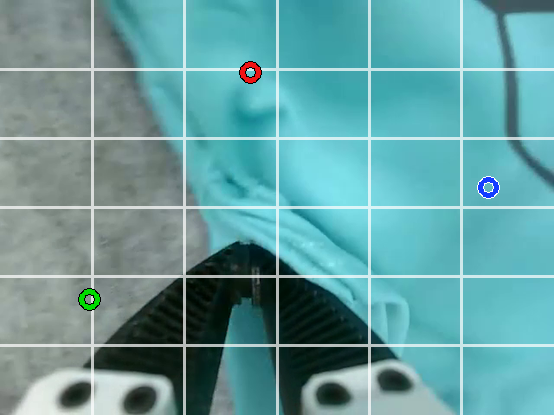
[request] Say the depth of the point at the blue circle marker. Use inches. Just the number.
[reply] 4.2
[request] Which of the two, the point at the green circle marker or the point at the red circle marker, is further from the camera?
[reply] point at the green circle marker
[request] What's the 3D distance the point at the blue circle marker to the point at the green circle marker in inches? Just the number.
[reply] 5.4
